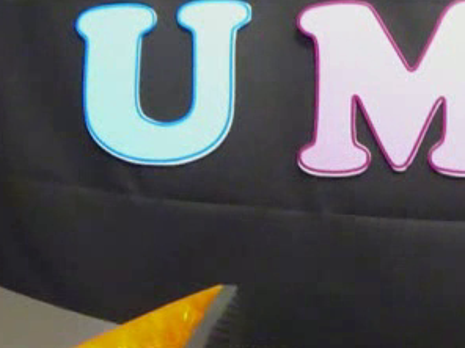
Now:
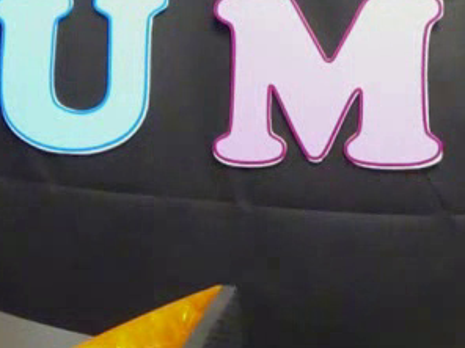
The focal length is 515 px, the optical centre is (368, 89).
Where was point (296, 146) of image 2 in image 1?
[380, 155]
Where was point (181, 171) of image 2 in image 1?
[266, 181]
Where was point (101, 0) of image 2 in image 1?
[184, 15]
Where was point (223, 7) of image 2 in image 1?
[306, 19]
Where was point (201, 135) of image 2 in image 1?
[286, 145]
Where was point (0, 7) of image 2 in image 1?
[83, 22]
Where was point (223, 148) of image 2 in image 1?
[308, 158]
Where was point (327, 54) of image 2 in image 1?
[410, 63]
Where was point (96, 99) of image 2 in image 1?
[181, 111]
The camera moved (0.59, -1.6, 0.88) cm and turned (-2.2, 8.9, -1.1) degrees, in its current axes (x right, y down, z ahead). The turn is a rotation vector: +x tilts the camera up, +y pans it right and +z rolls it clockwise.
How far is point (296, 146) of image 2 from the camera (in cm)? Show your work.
Same point in image 1: (380, 155)
Lens distortion: too large to triangulate
Estimated depth: about 75.5 cm
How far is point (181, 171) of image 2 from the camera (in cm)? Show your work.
Same point in image 1: (266, 181)
Lens distortion: too large to triangulate
Estimated depth: about 74.9 cm
